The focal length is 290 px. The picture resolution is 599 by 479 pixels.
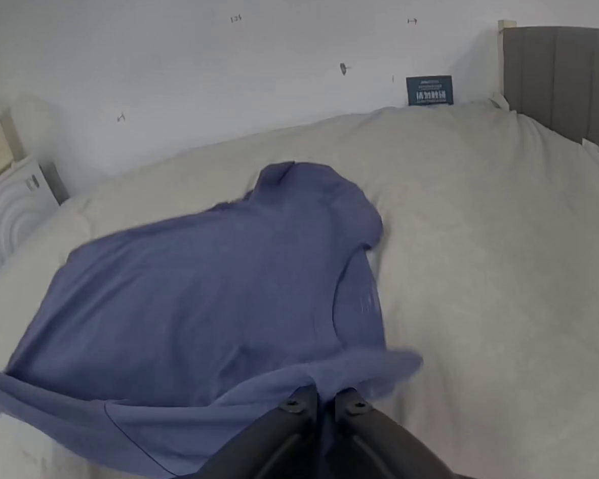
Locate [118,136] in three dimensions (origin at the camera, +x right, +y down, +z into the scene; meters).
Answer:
(-0.853, -0.492, 1.145)

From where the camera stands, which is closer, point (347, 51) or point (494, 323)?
point (494, 323)

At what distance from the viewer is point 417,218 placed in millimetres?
341

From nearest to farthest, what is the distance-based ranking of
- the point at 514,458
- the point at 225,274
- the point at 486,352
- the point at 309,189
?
the point at 514,458, the point at 486,352, the point at 225,274, the point at 309,189

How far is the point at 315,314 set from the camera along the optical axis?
0.252 metres

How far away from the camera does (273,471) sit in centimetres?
5.8

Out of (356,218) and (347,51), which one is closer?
(356,218)

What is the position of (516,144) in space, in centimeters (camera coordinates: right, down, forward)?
(44.1, -20.8, 46.3)

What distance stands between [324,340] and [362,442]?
165mm

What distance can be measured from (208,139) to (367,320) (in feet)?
3.608

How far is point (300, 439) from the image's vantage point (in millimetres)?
73

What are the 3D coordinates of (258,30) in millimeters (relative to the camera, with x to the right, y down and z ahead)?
(-162, -754, 864)

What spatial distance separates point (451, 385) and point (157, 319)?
11.52 inches

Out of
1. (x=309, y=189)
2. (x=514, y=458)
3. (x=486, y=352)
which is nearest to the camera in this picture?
(x=514, y=458)

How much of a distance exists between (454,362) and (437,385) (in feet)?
0.081

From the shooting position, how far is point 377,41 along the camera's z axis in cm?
84.0

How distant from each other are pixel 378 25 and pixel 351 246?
929 millimetres

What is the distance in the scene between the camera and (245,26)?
0.857m

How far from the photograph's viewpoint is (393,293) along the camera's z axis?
0.261m

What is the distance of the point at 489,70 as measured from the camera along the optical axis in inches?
31.60

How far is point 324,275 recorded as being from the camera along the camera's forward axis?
11.29 inches

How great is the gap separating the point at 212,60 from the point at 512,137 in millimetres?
1017

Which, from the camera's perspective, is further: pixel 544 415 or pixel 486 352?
pixel 486 352
